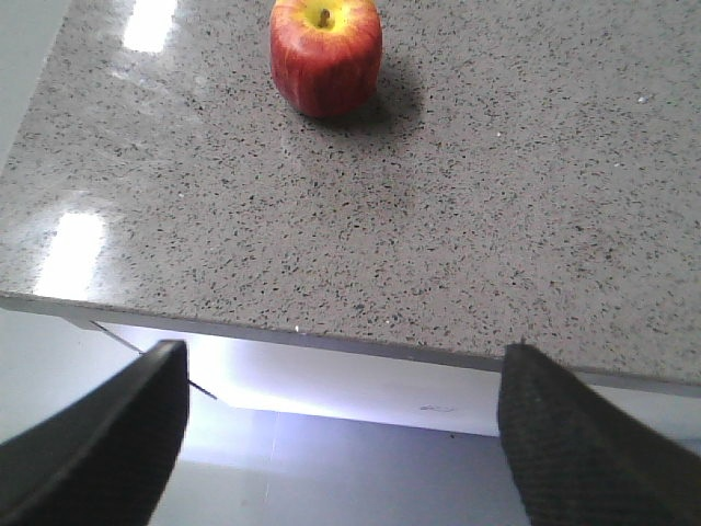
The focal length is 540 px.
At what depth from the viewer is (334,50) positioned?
0.950 feet

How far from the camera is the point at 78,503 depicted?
0.072m

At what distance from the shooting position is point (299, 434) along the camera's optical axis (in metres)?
1.018

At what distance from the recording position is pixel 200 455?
3.296ft

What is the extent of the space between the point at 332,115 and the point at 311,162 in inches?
1.45

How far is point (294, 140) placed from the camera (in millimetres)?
338

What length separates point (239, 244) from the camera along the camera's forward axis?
309 mm

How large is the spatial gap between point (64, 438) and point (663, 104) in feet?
1.319

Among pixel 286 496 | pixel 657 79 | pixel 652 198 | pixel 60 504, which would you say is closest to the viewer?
pixel 60 504

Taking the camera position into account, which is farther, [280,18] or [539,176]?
[539,176]

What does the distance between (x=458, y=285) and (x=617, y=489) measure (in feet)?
0.786

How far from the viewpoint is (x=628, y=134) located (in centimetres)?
35.7

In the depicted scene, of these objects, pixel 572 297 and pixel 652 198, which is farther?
pixel 652 198

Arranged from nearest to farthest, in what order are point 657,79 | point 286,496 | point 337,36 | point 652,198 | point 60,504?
1. point 60,504
2. point 337,36
3. point 652,198
4. point 657,79
5. point 286,496

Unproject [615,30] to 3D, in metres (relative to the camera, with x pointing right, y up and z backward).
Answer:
(0.189, 0.154, -0.391)

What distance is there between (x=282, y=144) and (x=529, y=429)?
266 millimetres

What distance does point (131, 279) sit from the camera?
0.978 ft

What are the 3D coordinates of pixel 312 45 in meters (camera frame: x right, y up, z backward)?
(-0.020, 0.106, -0.289)

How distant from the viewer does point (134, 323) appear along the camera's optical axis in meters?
0.309

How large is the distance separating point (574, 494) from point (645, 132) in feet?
1.111

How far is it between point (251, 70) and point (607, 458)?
1.090 feet

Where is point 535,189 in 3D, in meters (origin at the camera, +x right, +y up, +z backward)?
(0.114, 0.034, -0.336)

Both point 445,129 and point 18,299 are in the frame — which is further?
point 445,129
